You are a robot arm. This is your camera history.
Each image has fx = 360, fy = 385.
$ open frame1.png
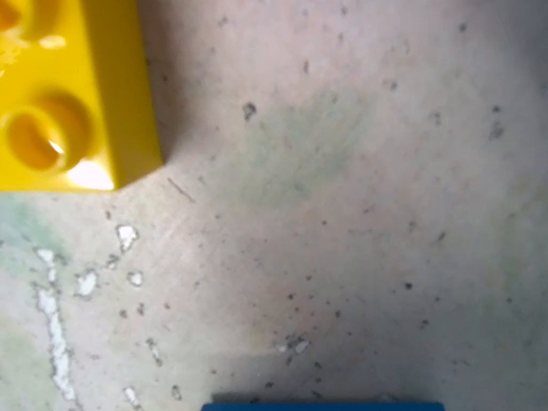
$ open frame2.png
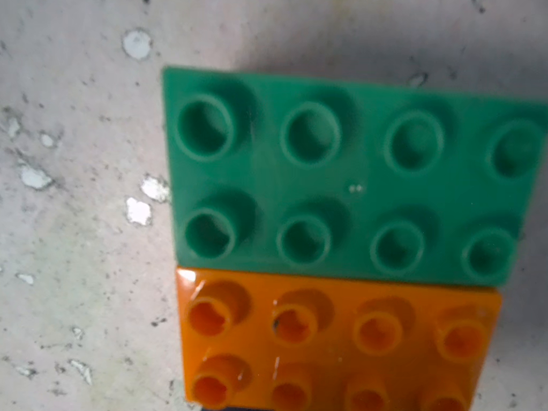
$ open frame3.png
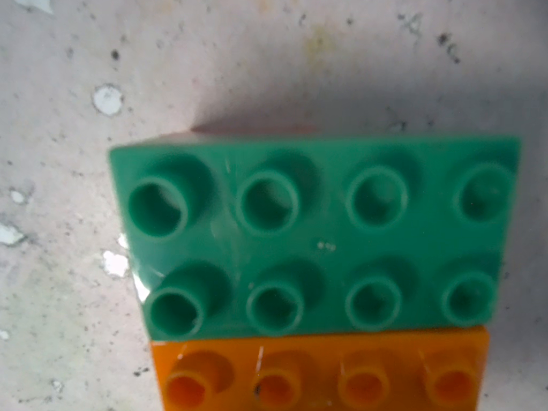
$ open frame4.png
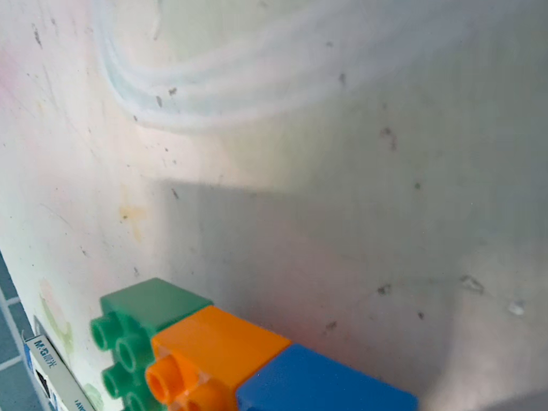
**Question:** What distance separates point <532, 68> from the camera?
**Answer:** 61 millimetres.

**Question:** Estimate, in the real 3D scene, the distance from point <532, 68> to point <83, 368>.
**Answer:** 375 millimetres.

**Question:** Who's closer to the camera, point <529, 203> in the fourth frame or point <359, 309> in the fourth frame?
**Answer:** Point <529, 203> in the fourth frame.

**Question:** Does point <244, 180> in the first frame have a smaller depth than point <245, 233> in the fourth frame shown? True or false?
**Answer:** True.

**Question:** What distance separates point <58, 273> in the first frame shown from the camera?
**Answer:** 88 millimetres.

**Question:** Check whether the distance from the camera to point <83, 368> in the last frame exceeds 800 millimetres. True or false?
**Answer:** False.

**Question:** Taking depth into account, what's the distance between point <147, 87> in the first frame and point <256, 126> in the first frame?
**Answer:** 21 millimetres.

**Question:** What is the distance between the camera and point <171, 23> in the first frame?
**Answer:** 72 millimetres.

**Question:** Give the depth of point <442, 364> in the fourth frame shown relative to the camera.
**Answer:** 82 millimetres.

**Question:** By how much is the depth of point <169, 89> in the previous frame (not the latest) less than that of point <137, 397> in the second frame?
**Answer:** 38 millimetres.

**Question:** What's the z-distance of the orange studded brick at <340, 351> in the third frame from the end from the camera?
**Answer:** 70 millimetres.

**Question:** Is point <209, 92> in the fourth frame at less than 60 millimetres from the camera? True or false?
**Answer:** False.

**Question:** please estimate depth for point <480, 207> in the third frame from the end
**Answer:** 60 millimetres.

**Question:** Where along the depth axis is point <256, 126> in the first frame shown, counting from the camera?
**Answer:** 74 millimetres.

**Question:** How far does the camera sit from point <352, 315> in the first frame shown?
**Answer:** 84 millimetres.

